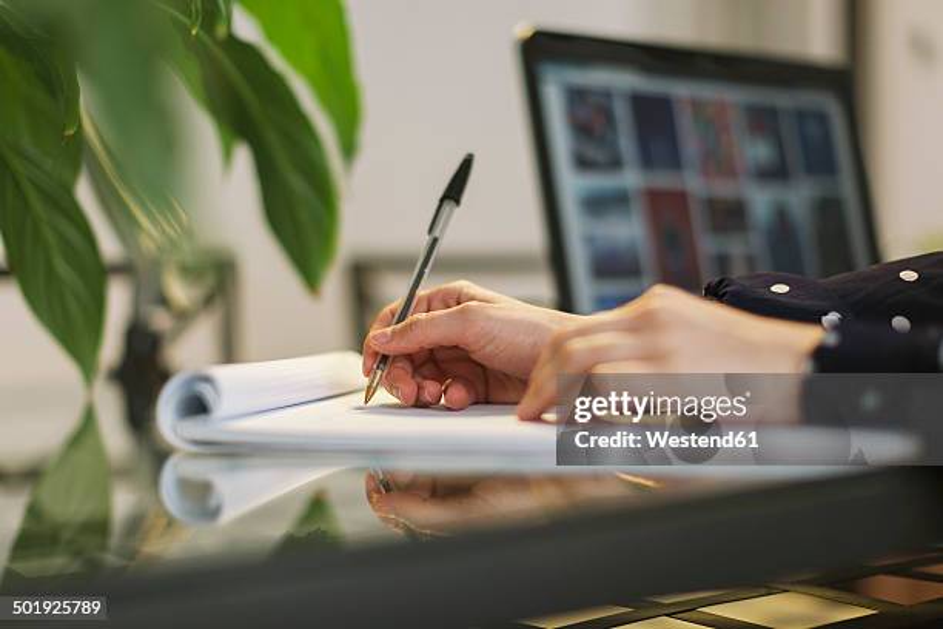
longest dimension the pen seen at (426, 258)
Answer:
It comes to about 5.7 in.
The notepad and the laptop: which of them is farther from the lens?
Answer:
The laptop sits farther back.
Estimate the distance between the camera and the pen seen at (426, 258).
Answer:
That's 35.5 in.
